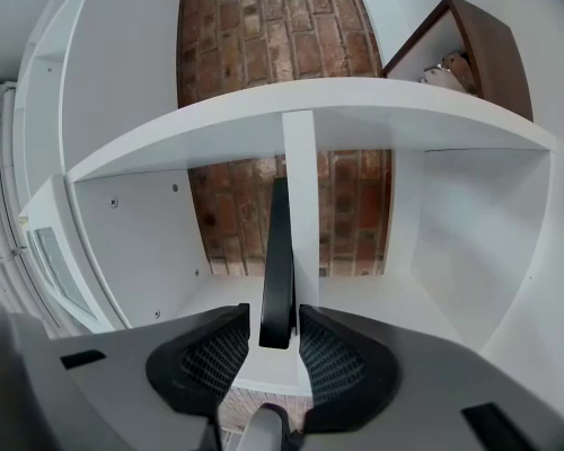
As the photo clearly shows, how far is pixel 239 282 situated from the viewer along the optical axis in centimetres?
36.3

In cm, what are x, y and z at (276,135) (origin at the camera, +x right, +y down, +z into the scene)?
(-0.3, -7.2, 12.6)

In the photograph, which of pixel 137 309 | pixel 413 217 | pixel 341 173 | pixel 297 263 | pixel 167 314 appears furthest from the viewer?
pixel 341 173

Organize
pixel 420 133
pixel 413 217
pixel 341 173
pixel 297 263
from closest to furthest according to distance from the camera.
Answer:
pixel 297 263, pixel 420 133, pixel 413 217, pixel 341 173

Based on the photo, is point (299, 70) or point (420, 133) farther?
point (299, 70)

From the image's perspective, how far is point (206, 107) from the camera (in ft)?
0.239

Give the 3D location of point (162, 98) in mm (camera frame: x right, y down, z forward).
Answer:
(-232, -252, 242)

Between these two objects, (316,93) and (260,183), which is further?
(260,183)

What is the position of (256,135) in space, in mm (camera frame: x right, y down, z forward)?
(-19, -68, 118)

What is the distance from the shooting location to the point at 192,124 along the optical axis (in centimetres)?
7.7

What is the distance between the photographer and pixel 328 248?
0.429 meters

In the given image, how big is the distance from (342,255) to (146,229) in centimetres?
42.9

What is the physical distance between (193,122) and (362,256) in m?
0.456

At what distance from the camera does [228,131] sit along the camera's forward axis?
0.312 ft

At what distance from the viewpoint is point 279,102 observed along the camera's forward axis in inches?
2.72

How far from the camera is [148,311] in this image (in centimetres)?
20.5

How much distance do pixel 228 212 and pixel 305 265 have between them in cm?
36.6

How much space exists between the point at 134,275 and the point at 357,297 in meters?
0.369

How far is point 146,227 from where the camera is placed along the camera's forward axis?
0.712 feet

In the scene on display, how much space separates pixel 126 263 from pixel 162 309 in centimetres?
10.8

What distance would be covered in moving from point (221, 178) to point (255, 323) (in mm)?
328

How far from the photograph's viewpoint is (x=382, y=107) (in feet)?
0.216

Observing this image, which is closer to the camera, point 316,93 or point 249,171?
point 316,93
